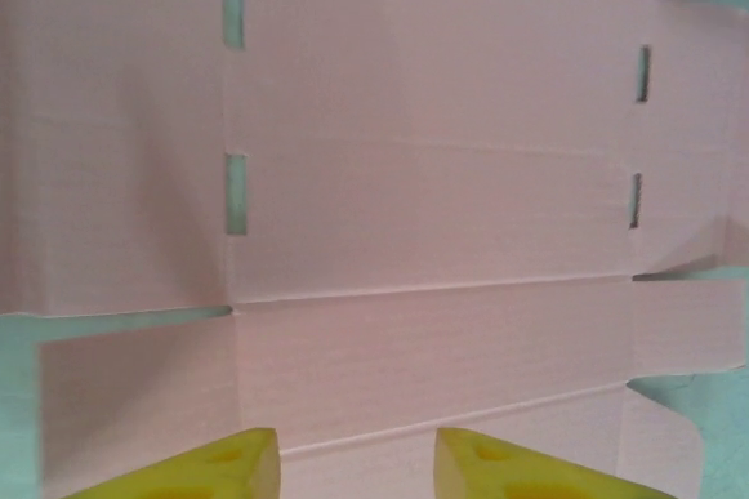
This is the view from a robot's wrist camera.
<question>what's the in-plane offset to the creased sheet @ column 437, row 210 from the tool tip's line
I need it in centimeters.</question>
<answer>2.4 centimeters to the right / 2.1 centimeters up</answer>
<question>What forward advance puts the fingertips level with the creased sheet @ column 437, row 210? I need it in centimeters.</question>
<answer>7.3 centimeters</answer>
